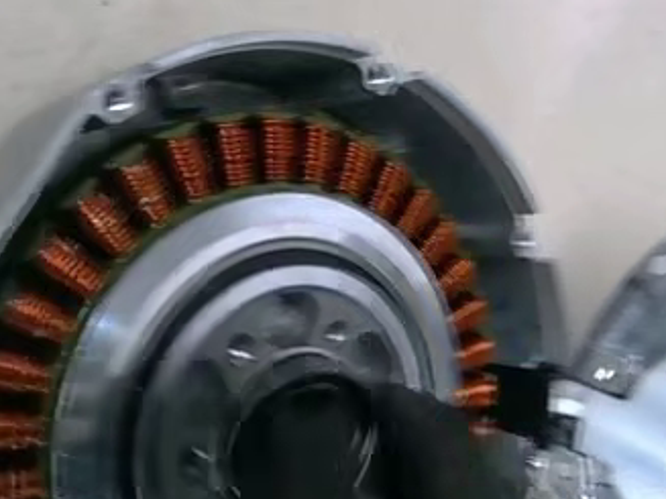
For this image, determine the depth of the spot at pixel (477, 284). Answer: about 0.124m
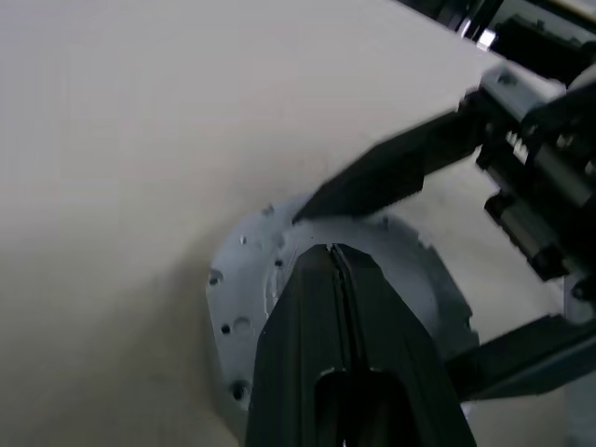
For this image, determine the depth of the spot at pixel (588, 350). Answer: about 0.097m
